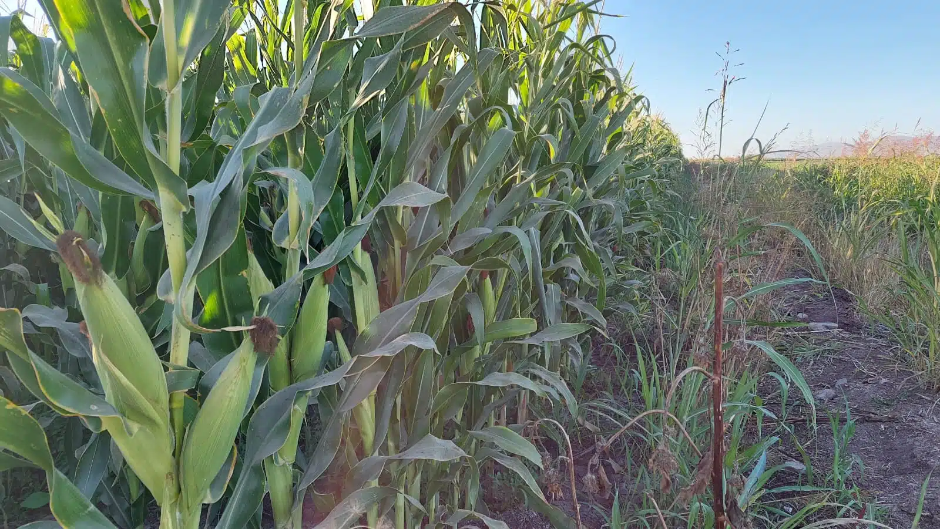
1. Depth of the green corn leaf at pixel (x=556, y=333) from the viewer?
4.8 feet, roughly.
